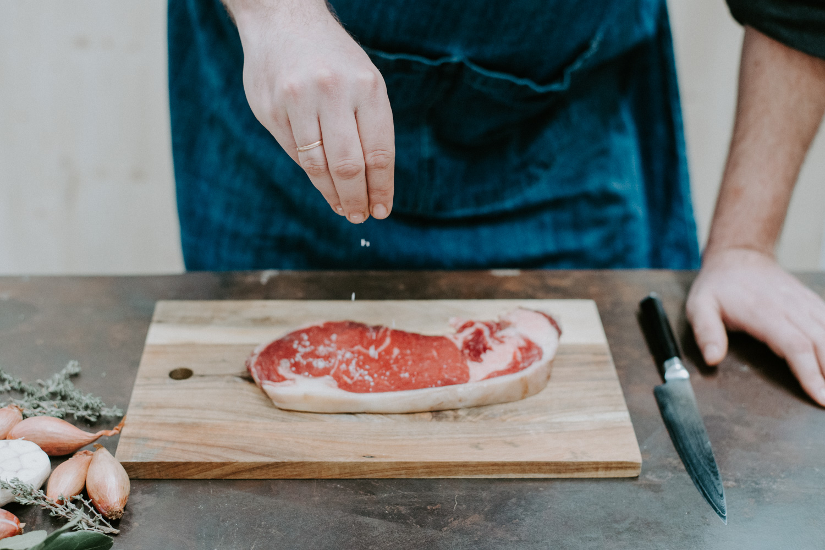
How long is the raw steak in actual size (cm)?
22.2cm

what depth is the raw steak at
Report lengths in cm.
69.4cm

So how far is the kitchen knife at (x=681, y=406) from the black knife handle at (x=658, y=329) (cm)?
8.6cm

